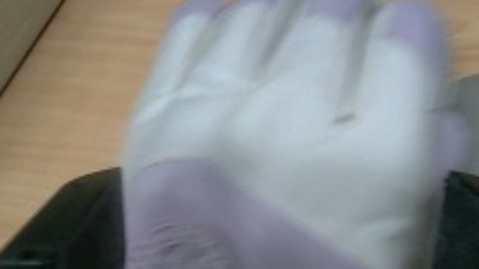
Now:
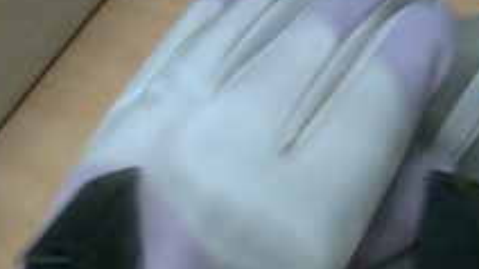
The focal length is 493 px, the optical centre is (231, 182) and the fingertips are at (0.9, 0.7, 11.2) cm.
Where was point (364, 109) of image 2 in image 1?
[401, 79]
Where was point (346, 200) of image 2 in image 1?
[408, 151]
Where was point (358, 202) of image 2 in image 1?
[417, 151]
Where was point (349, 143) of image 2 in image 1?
[396, 107]
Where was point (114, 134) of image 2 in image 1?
[162, 134]
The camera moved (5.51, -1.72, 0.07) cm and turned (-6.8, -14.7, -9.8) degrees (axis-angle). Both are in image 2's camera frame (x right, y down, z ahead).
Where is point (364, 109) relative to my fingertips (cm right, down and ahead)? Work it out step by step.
Same point in image 1: (401, 79)
Lens distortion: small
With the camera's turn undone = (401, 79) rotated by (6.8, 14.7, 9.8) degrees = (593, 45)
Shift in x = 593 - 364 = 229 px
Pixels from centre = 593 - 231 = 362 px
Depth = (focal length * move right - pixels from centre * move ahead) / shift = (493 * 5.51 - 362 * 0.07) / 229 = (2716.43 - 25.34) / 229 = 2691.09 / 229 = 11.8 cm
Right of the camera = (x - centre x) * depth / focal length = (364 - 231) * 11.8 / 493 = 3.2 cm
Down from the camera = (y - centre y) * depth / focal length = (109 - 182) * 11.8 / 493 = -1.7 cm
From the fingertips = (right, down, depth) - fingertips = (3.2, -1.7, 11.8) - (0.9, 0.7, 11.2) = (2.3, -2.4, 0.6) cm
Between the fingers? no
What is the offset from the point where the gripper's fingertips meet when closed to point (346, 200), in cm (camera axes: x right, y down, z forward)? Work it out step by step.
Same point in image 1: (408, 151)
Lens distortion: small
With the camera's turn undone = (408, 151) rotated by (6.8, 14.7, 9.8) degrees = (581, 130)
Shift in x = 581 - 346 = 235 px
Pixels from centre = 581 - 231 = 350 px
Depth = (focal length * move right - pixels from centre * move ahead) / shift = (493 * 5.51 - 350 * 0.07) / 235 = (2716.43 - 24.5) / 235 = 2691.93 / 235 = 11.5 cm
Right of the camera = (x - centre x) * depth / focal length = (346 - 231) * 11.5 / 493 = 2.7 cm
Down from the camera = (y - centre y) * depth / focal length = (200 - 182) * 11.5 / 493 = 0.4 cm
From the fingertips = (right, down, depth) - fingertips = (2.7, 0.4, 11.5) - (0.9, 0.7, 11.2) = (1.8, -0.3, 0.3) cm
Between the fingers? yes
